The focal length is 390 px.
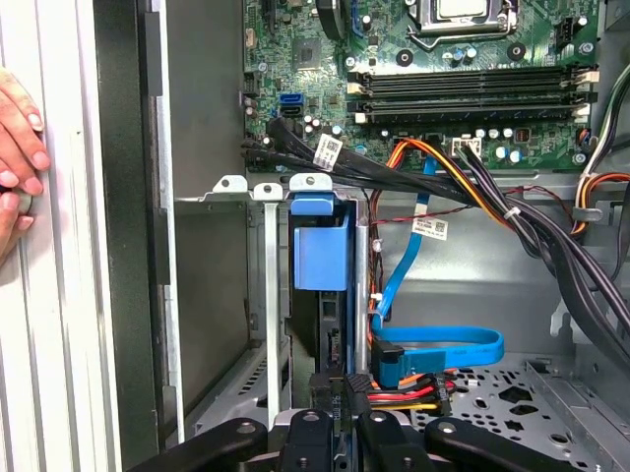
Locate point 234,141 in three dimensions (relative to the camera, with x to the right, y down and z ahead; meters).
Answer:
(-0.057, -0.073, 0.283)

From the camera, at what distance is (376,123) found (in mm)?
283

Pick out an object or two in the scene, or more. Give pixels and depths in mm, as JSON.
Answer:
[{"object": "disk", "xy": [321, 314], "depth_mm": 169}, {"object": "metal drive cage", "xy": [273, 295], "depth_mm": 169}]

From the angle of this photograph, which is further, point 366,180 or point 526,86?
point 526,86

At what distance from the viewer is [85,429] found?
379 millimetres

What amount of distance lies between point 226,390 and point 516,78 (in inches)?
10.99

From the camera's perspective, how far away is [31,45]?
0.351 meters

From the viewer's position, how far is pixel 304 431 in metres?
0.104

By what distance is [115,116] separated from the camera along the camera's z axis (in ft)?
0.498

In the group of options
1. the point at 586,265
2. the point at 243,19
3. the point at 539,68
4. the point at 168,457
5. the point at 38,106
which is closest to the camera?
the point at 168,457

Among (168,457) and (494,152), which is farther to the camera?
(494,152)

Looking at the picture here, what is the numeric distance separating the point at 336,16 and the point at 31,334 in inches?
15.88

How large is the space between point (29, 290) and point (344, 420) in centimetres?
37.8

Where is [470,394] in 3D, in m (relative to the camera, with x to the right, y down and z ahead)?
(0.105, 0.103, 0.260)

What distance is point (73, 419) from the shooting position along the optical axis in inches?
15.07

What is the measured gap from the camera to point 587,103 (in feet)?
0.801

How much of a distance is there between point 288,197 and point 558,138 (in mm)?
216

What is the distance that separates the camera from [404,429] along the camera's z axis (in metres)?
0.111
